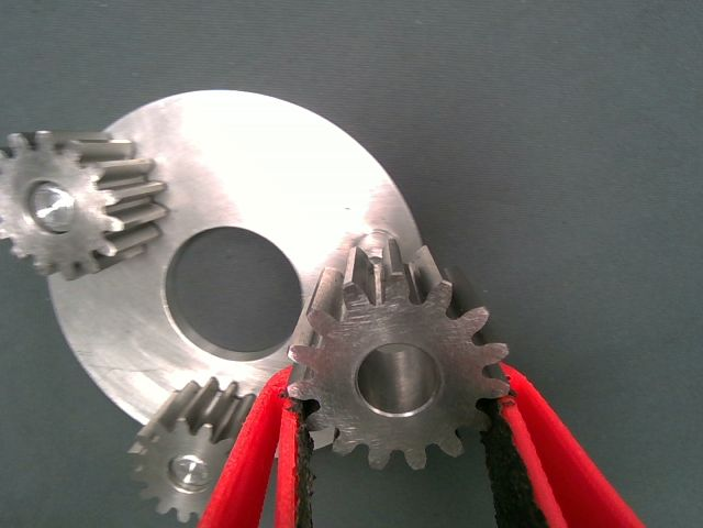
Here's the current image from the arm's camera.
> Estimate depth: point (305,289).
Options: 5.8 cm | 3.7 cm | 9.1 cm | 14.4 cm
14.4 cm
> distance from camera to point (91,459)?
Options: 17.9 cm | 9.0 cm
17.9 cm
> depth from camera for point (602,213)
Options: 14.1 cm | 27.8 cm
14.1 cm
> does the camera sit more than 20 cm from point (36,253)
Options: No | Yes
No
